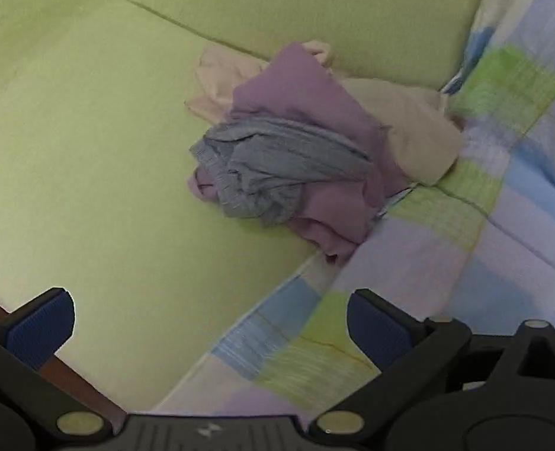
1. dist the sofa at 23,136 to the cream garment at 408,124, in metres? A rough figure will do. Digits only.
0.55
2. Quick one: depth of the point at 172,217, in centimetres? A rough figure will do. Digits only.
54
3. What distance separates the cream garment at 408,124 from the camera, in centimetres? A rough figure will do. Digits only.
57
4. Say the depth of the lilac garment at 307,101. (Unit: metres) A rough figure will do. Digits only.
0.55
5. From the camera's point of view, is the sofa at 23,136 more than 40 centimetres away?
yes
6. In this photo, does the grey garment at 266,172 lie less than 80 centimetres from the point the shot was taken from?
yes
